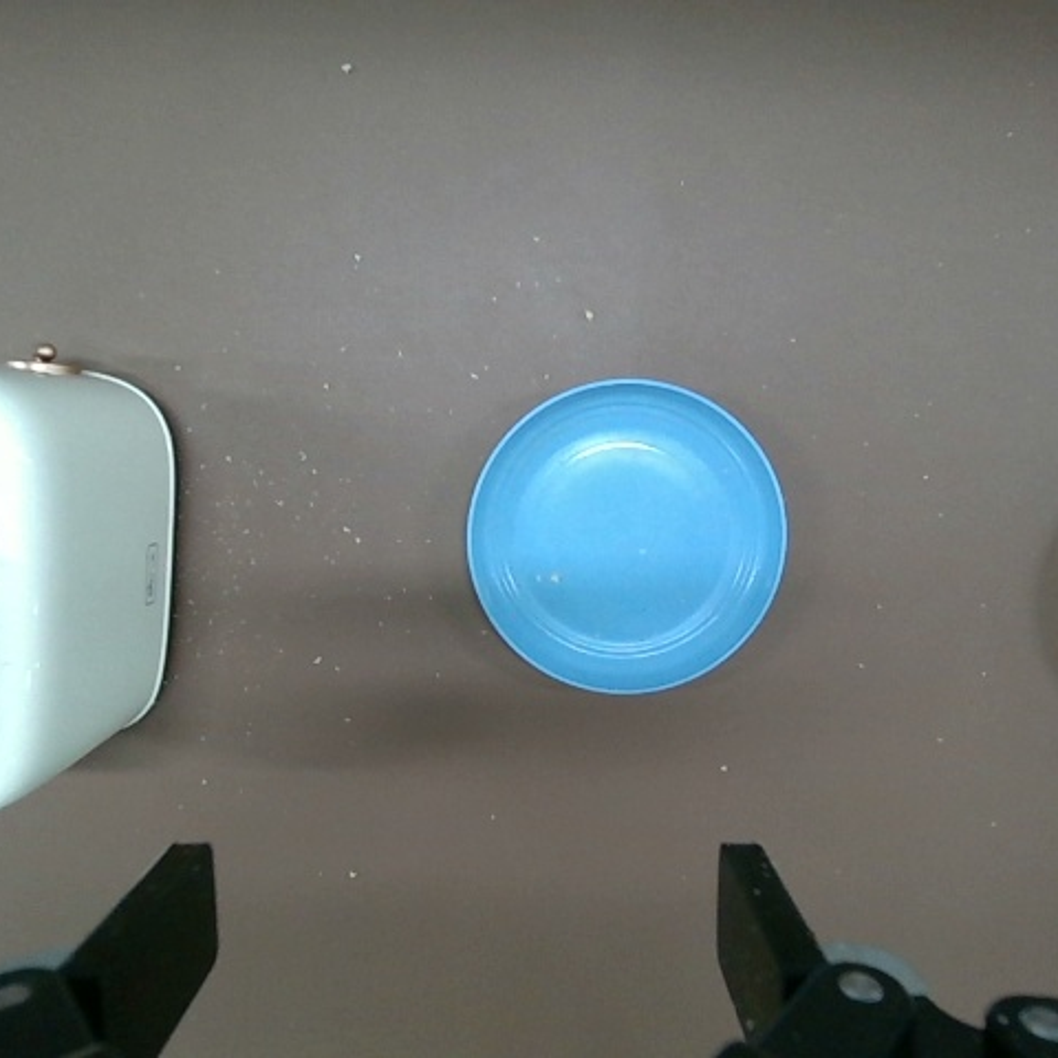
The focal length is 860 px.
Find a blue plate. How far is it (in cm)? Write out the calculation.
Position in the image: (627, 523)
Endpoints: (468, 536), (785, 536)
Apparent size = 785 - 468 = 317 px
Actual size ≈ 19.9 cm
Depth = focal length × actual size / apparent size = 860 × 19.9 / 317 = 54.0 cm
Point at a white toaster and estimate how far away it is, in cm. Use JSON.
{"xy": [42, 452], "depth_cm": 40.2}
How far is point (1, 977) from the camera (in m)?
0.10
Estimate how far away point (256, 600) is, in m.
0.56
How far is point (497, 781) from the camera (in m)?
0.58
